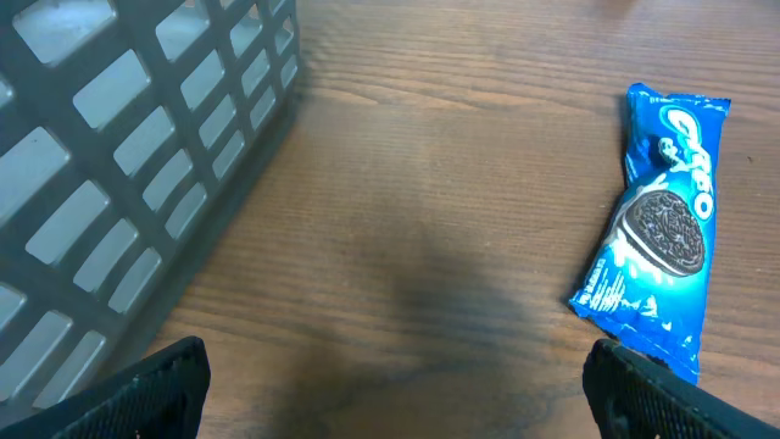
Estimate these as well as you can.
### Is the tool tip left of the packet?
Yes.

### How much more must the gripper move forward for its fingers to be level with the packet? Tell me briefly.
8.0 centimeters forward.

